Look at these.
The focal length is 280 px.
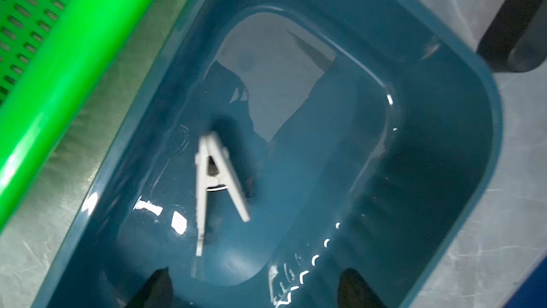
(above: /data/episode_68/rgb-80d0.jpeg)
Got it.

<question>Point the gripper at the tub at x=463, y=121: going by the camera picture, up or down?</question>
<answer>up</answer>
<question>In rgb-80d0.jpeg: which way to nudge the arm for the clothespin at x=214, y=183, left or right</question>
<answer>left</answer>
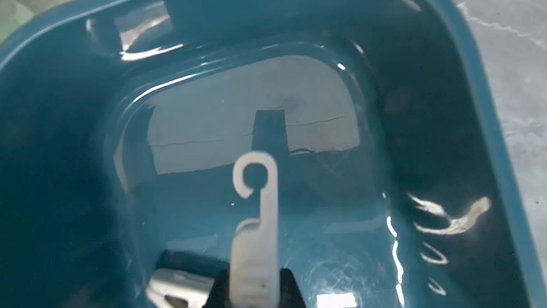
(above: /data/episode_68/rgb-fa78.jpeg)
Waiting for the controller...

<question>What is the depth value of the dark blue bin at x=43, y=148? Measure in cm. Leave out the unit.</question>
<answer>11.3</answer>
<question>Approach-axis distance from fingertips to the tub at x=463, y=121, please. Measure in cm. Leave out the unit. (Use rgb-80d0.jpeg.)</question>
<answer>7.3</answer>
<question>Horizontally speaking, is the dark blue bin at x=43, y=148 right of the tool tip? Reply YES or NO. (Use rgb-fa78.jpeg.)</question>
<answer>NO</answer>
